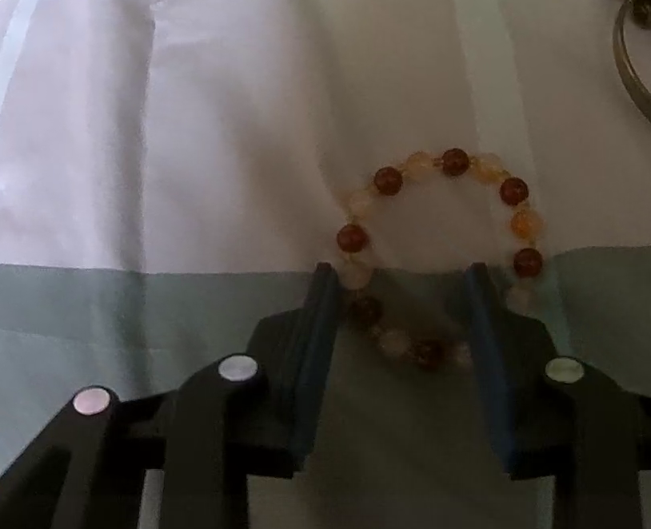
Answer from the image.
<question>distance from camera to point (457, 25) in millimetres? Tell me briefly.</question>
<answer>139 millimeters, roughly.</answer>
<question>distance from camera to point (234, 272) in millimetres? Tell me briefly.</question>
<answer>138 millimeters, roughly.</answer>
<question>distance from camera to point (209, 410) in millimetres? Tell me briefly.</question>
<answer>78 millimeters, roughly.</answer>
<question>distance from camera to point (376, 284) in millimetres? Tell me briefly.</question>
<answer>131 millimeters, roughly.</answer>
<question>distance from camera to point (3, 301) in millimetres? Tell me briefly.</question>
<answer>152 millimeters, roughly.</answer>
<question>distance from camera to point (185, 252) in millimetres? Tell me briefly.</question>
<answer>141 millimeters, roughly.</answer>
